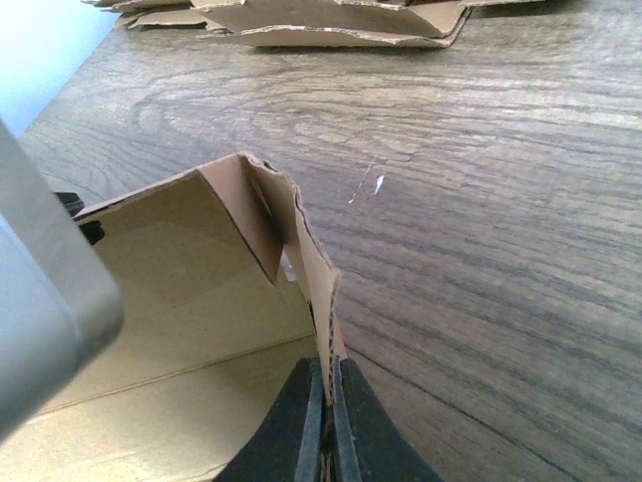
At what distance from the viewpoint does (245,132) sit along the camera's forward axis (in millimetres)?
287

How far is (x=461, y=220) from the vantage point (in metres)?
0.181

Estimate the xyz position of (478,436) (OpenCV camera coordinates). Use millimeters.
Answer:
(57, 70, 139)

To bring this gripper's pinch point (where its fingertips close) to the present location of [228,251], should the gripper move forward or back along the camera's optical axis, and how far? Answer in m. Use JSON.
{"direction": "forward", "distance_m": 0.067}

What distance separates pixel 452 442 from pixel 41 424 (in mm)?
187

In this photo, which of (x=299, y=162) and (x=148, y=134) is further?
(x=148, y=134)

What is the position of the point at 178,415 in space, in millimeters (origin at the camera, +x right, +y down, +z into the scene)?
(-68, 83, 186)

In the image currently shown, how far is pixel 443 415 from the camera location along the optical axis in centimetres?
14.7

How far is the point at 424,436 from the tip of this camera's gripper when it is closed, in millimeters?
75

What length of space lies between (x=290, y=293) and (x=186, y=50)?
33.6 cm

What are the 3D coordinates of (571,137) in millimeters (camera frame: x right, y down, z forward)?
(115, -47, 177)

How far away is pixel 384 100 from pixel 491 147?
76 mm

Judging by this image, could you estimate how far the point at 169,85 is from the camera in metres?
0.376

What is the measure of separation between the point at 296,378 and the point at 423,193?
139 mm

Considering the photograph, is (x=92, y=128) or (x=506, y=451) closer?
(x=506, y=451)

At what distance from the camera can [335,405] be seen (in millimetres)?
72

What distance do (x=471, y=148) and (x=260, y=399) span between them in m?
0.160

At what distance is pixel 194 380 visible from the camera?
0.191m

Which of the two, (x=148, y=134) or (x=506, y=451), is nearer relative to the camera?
(x=506, y=451)

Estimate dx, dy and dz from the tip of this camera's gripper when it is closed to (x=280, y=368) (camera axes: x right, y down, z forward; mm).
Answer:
(-20, 25, 88)

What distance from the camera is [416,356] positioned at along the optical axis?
0.530 ft

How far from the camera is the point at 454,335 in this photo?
0.159m

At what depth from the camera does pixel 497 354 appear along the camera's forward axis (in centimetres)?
14.9

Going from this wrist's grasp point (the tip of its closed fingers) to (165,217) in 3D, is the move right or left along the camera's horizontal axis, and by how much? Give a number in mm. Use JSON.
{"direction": "left", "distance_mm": 60}

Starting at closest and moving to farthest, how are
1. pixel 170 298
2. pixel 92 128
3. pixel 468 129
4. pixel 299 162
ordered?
pixel 170 298 → pixel 468 129 → pixel 299 162 → pixel 92 128

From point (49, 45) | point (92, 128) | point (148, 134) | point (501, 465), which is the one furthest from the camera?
point (49, 45)

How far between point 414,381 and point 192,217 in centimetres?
10.9
